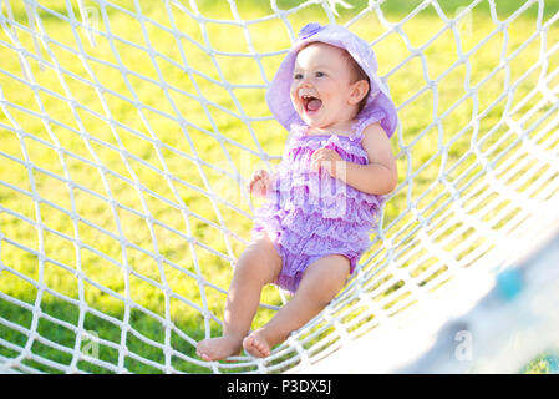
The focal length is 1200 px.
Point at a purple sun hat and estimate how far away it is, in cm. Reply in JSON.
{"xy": [364, 60], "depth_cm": 245.6}
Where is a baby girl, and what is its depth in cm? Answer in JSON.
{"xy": [314, 188], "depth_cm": 244.4}
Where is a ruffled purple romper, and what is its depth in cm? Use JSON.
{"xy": [315, 208], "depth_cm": 243.6}
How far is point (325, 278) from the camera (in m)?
2.352
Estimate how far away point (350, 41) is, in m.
2.461
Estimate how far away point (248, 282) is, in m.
2.393
